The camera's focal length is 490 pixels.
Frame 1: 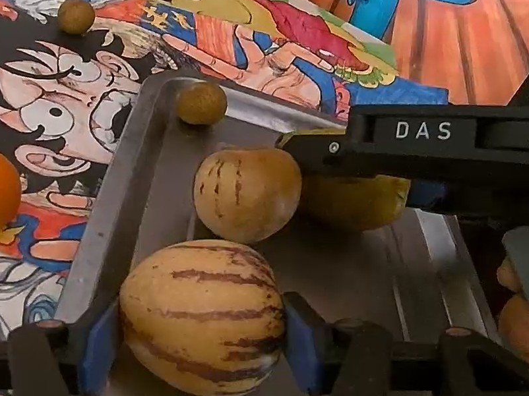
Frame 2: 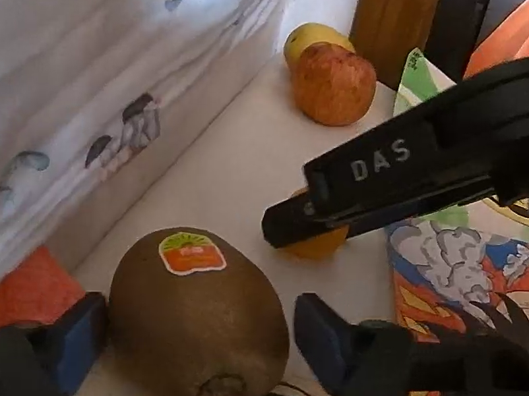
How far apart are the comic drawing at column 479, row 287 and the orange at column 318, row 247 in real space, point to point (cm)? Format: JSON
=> {"value_cm": 9.2}
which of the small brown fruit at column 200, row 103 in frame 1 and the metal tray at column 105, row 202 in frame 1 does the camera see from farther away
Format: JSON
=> {"value": "small brown fruit"}
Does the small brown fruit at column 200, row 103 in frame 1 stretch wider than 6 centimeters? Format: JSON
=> {"value": false}
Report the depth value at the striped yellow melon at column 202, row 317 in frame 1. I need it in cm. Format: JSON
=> {"value_cm": 12.4}
